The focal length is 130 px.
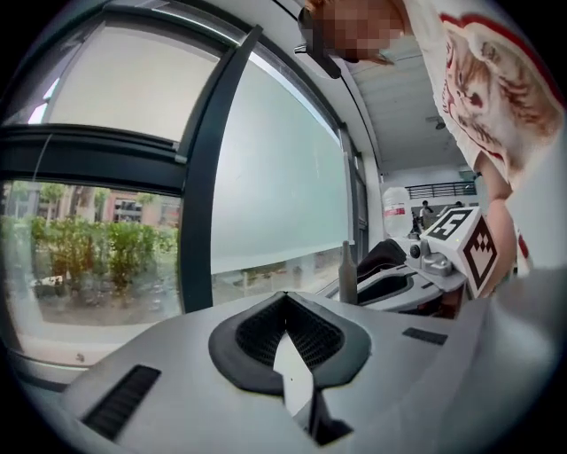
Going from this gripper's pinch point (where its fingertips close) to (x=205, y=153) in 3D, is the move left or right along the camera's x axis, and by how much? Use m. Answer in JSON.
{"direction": "left", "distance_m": 0.227}

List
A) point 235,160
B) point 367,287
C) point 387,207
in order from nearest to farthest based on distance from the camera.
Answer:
point 367,287, point 235,160, point 387,207

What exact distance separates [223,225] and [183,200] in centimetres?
19.5

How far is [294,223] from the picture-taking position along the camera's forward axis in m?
0.778

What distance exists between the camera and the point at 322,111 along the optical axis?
1338 millimetres

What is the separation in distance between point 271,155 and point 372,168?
2536 mm

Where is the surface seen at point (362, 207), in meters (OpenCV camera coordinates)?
(1.351, -0.314, 2.091)

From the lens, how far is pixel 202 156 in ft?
1.009

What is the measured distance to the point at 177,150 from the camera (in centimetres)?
27.5

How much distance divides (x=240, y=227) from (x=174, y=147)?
35.2 cm

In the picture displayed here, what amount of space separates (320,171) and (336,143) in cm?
76.5

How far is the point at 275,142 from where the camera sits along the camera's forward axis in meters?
0.668

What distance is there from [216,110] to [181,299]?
57.7 centimetres

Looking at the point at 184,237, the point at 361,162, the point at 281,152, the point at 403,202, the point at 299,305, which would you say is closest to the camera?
the point at 299,305

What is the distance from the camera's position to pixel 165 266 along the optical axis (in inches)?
11.34

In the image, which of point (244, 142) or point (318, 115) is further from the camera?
point (318, 115)

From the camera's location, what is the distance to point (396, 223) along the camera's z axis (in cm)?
102.4

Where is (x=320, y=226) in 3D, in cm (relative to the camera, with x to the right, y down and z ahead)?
(28.0, 0.3, 101.7)

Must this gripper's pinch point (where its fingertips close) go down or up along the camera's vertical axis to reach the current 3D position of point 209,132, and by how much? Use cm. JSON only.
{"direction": "up", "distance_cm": 33.3}

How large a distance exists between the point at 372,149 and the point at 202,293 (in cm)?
326.5

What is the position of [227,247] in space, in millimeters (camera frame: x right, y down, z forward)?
(-212, 81, 468)

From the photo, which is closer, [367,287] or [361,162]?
[367,287]

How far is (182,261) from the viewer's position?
0.266 metres

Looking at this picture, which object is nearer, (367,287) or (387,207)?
(367,287)

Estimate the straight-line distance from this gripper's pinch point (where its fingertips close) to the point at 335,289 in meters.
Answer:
1.231

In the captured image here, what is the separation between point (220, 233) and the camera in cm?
44.9

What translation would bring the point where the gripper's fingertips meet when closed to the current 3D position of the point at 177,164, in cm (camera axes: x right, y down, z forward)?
(-29.9, -22.2, 17.7)
